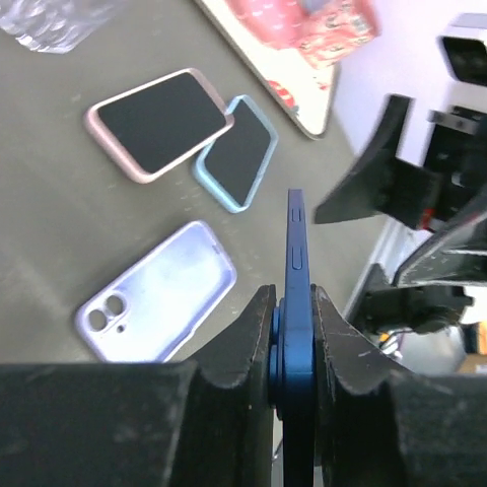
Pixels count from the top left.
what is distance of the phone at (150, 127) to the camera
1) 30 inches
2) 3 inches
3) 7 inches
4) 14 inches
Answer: 4)
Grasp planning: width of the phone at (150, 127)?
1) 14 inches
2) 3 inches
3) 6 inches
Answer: 2)
